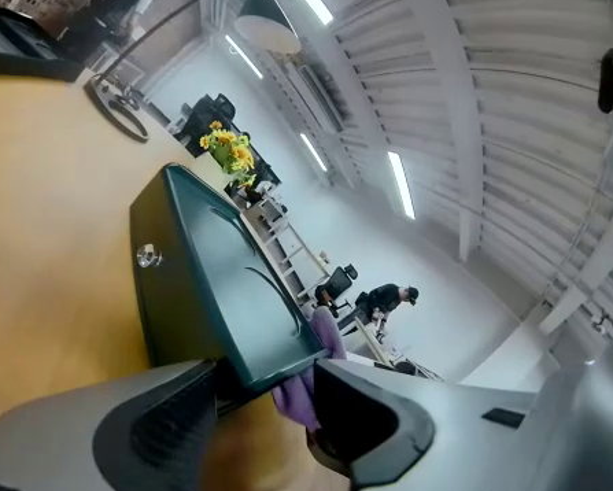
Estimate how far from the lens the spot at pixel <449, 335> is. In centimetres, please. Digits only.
272.1
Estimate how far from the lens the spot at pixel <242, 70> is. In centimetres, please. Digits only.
361.8
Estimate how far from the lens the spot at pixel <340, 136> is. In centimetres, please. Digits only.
441.2
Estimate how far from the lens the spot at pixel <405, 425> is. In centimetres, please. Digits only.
4.4
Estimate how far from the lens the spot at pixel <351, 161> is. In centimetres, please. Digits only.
488.4
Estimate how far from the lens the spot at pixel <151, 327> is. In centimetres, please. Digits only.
12.1
